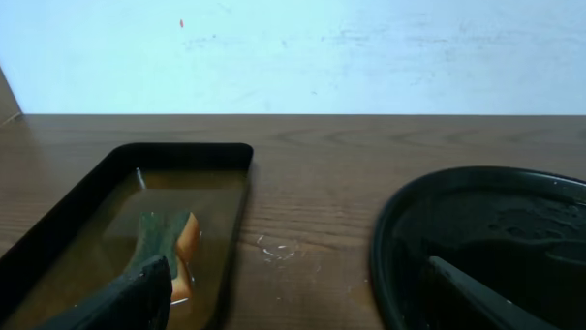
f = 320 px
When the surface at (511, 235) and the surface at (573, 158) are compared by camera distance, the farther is the surface at (573, 158).
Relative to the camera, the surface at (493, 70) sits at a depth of 564 millimeters.
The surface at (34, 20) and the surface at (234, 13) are 339 millimeters apart.
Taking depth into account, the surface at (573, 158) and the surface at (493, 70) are 199 millimeters apart.
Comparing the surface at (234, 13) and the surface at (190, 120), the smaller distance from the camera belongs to the surface at (234, 13).
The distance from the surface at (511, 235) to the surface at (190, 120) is 524 millimeters.
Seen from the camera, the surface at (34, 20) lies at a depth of 525 millimeters.
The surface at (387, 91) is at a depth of 584 millimeters.
